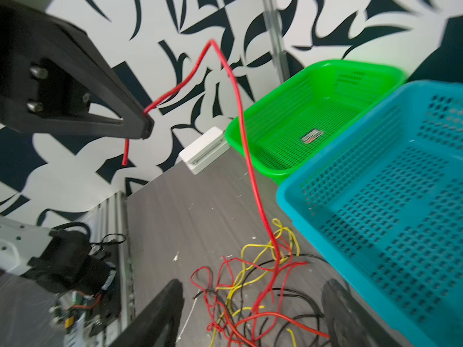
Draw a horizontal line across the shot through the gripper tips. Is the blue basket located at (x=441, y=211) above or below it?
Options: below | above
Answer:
above
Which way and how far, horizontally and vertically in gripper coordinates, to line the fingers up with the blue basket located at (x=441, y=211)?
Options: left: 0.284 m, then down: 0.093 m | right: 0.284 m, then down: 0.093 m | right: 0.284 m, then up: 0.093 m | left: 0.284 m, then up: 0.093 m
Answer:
right: 0.284 m, then down: 0.093 m
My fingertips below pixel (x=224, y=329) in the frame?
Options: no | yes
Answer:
no
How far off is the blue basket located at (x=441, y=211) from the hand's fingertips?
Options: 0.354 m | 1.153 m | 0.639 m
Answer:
0.354 m
